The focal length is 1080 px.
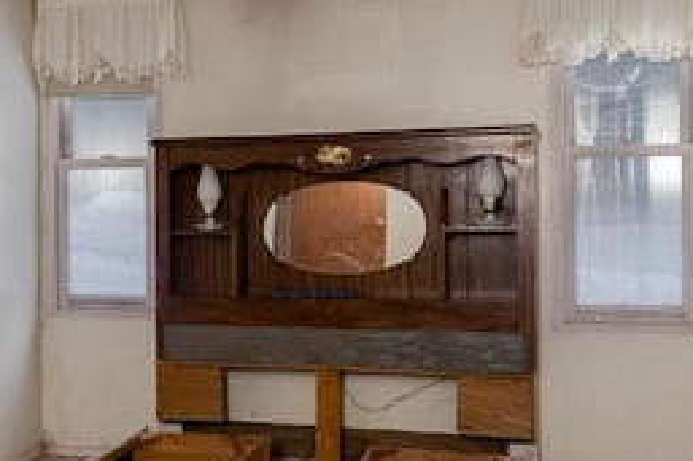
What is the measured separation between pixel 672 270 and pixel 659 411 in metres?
0.61

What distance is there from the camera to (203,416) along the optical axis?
195 inches

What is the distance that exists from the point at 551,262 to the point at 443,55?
105 cm

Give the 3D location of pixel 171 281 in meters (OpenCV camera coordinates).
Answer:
(-0.82, 0.24, 5.02)

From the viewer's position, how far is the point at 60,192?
5.38m

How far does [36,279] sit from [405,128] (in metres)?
1.97

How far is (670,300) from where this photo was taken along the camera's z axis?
5.01 meters

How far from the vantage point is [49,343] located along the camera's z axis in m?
5.35

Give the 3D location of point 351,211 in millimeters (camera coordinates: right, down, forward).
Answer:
(14, -85, 5068)

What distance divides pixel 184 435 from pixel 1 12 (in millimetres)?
2197

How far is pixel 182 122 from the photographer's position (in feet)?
17.3

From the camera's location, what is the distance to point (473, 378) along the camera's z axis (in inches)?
187

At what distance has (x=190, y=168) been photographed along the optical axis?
5.09 m

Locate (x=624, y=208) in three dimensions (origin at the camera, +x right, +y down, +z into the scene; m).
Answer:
(1.19, -0.09, 5.04)

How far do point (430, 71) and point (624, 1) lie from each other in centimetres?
84

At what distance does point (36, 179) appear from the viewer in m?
5.33

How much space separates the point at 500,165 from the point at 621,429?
128cm

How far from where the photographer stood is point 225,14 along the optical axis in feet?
17.2
